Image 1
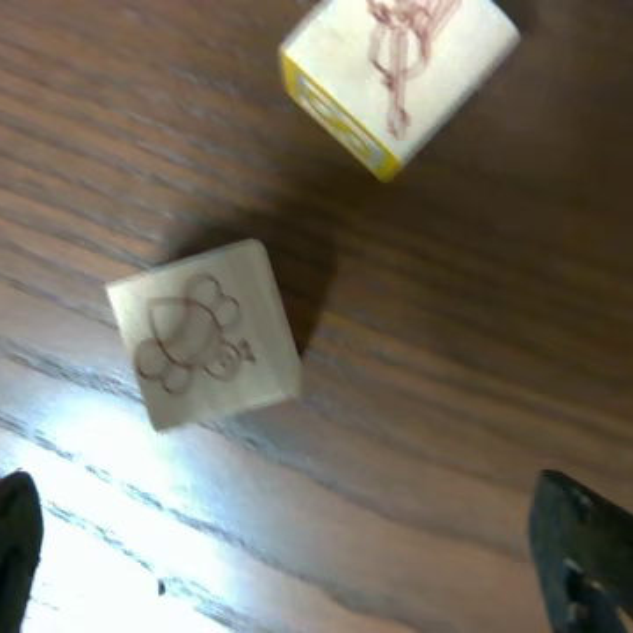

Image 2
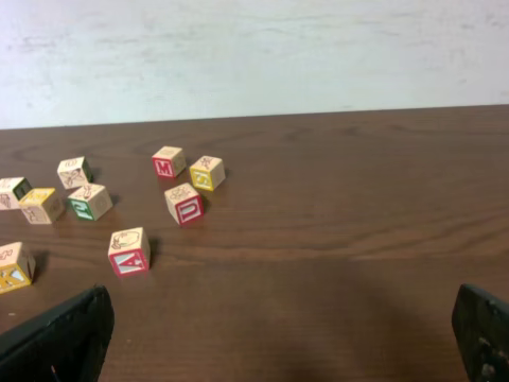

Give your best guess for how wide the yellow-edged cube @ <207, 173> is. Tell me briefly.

4.2 cm, roughly.

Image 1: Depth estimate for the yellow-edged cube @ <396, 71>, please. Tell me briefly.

10.0 cm.

